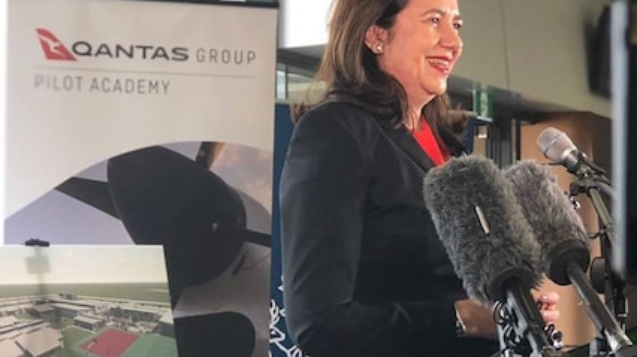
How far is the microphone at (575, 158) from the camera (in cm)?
213.9
